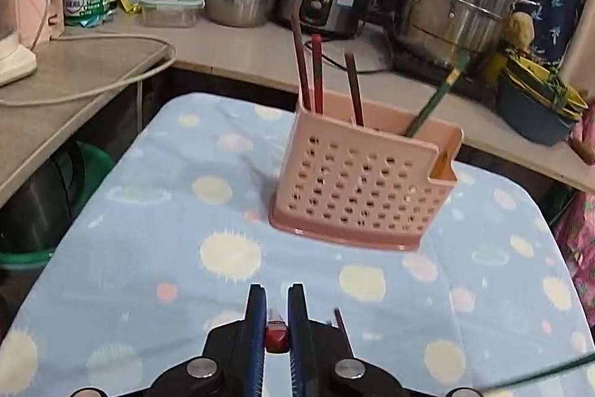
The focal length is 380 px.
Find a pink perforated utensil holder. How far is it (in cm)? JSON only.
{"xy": [352, 184], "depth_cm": 36.5}
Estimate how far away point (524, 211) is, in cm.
55.1
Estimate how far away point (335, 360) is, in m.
0.081
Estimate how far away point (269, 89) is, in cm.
66.6
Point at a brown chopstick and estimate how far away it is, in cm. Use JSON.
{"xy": [359, 109], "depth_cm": 32.6}
